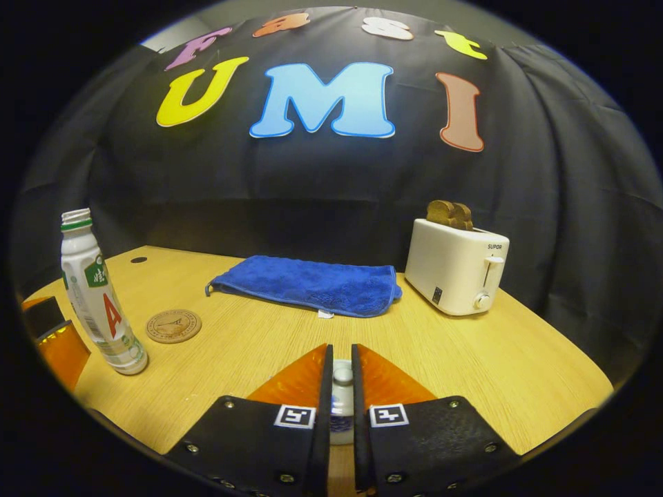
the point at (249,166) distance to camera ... 53.2 centimetres
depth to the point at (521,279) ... 46.9 centimetres
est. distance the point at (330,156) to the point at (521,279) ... 67.7 centimetres
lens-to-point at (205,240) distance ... 60.2 centimetres
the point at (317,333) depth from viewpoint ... 29.1 centimetres
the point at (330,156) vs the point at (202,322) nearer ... The point at (202,322)
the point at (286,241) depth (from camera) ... 58.8 centimetres
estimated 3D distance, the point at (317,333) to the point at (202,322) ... 17.5 centimetres
